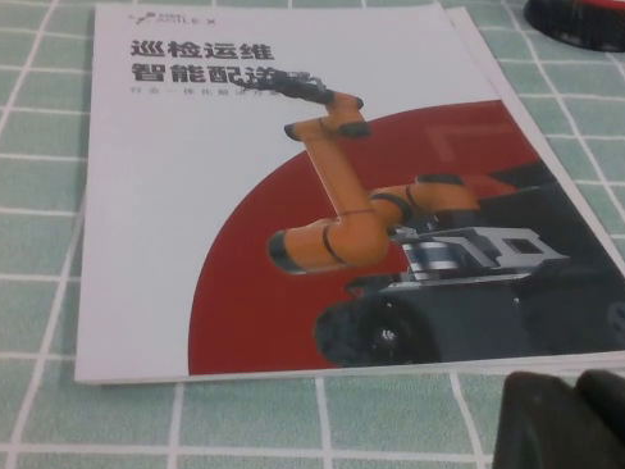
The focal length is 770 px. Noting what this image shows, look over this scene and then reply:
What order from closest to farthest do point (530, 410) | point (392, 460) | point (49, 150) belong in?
point (530, 410)
point (392, 460)
point (49, 150)

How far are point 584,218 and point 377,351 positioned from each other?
5.26 inches

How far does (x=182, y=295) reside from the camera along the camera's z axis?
11.58 inches

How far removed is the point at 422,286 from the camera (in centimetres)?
31.1

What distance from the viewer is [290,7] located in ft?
1.666

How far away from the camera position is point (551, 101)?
0.442m

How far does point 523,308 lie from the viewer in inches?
12.07

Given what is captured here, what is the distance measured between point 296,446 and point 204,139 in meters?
0.180

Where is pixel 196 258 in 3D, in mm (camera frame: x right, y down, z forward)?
(-47, 10, 311)

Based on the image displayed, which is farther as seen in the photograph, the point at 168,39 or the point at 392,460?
the point at 168,39

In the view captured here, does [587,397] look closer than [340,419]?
Yes

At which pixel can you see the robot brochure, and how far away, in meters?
[288, 180], 0.358 meters

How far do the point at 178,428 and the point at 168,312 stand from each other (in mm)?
51

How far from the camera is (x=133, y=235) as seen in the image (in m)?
0.318

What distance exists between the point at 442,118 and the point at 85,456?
0.259 m

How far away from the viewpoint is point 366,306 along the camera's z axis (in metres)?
0.299

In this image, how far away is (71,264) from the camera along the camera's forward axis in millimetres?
304

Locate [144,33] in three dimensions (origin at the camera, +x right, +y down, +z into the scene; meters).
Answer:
(-0.099, -0.118, 0.458)
